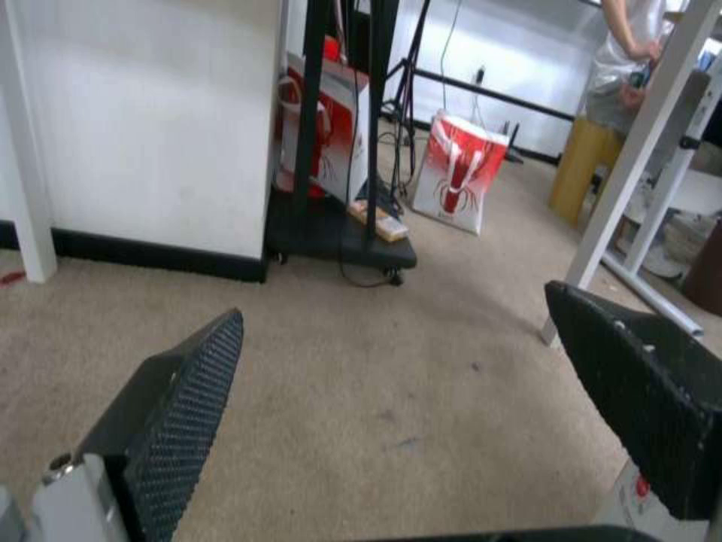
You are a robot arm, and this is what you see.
**the camera and the spot at (47, 202) less than 46 cm apart? True or false?**
False

**Which is closer to the camera if you compare the spot at (409, 94) and the spot at (596, 60)?**
The spot at (409, 94)

**How far is it from the spot at (115, 242) over to the spot at (201, 506)?**
Approximately 52.4 cm

**checking depth order, the spot at (201, 506) or the spot at (301, 117) nearer the camera?**
The spot at (201, 506)

**Please determine how far apart the spot at (596, 60) and the spot at (301, 117) are.**
Approximately 174.1 cm

**I want to know how far the spot at (410, 184) is from the camera.**
Approximately 167.8 cm

**how far away is the spot at (115, 242) from the camera in this shot**
Approximately 78.4 cm

**Any idea how far the spot at (47, 202) is from the spot at (410, 184)?**
Approximately 129.9 cm

